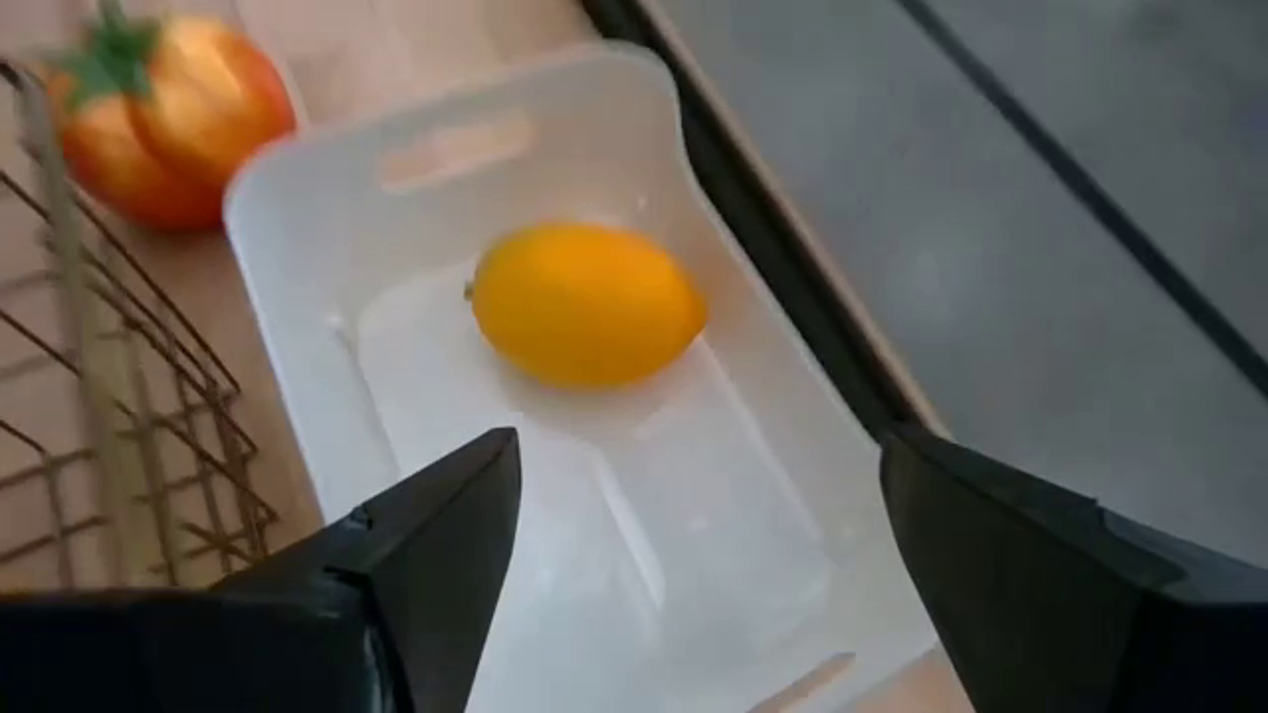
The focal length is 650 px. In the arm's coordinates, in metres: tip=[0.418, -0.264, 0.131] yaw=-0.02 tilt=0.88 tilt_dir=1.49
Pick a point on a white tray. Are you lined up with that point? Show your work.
White tray: at (654, 494)
Where the gripper would land, going straight down: (639, 593)
Gap right in the picture ≈ 0.005 m
Gap up in the picture ≈ 0.034 m
Picture right, in the arm's axes = (cos(yaw), sin(yaw)) = (cos(-0.02), sin(-0.02)) = (1.000, -0.020)
Picture up, in the arm's axes = (-sin(yaw), cos(yaw)) = (0.020, 1.000)
Move = gap right × picture right + gap up × picture up = 0.005 × (1.000, -0.020) + 0.034 × (0.020, 1.000) = (0.006, 0.034) m
New position = tip + move = (0.418, -0.264) + (0.006, 0.034) = (0.424, -0.230) m
Distance to move = √(0.006² + 0.034²) = 0.035 m
Lined up (within 0.02 m)? 0.035 ≥ 0.02, so no
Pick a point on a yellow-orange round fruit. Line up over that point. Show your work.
Yellow-orange round fruit: at (591, 300)
Where the gripper would land, going straight down: (639, 593)
Gap right in the picture ≈ -0.019 m
Gap up in the picture ≈ 0.079 m
Picture right, in the arm's axes = (cos(yaw), sin(yaw)) = (cos(-0.02), sin(-0.02)) = (1.000, -0.020)
Picture up, in the arm's axes = (-sin(yaw), cos(yaw)) = (0.020, 1.000)
Move = gap right × picture right + gap up × picture up = -0.019 × (1.000, -0.020) + 0.079 × (0.020, 1.000) = (-0.017, 0.079) m
New position = tip + move = (0.418, -0.264) + (-0.017, 0.079) = (0.401, -0.185) m
Distance to move = √((-0.017)² + 0.079²) = 0.081 m
Lined up already (within 0.02 m)? 0.081 ≥ 0.02, so no
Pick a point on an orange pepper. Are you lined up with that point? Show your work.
Orange pepper: at (171, 109)
Where the gripper would land, going straight down: (639, 593)
Gap right in the picture ≈ -0.166 m
Gap up in the picture ≈ 0.145 m
Picture right, in the arm's axes = (cos(yaw), sin(yaw)) = (cos(-0.02), sin(-0.02)) = (1.000, -0.020)
Picture up, in the arm's axes = (-sin(yaw), cos(yaw)) = (0.020, 1.000)
Move = gap right × picture right + gap up × picture up = -0.166 × (1.000, -0.020) + 0.145 × (0.020, 1.000) = (-0.163, 0.148) m
New position = tip + move = (0.418, -0.264) + (-0.163, 0.148) = (0.255, -0.116) m
Distance to move = √((-0.163)² + 0.148²) = 0.220 m
Lined up (within 0.02 m)? 0.220 ≥ 0.02, so no
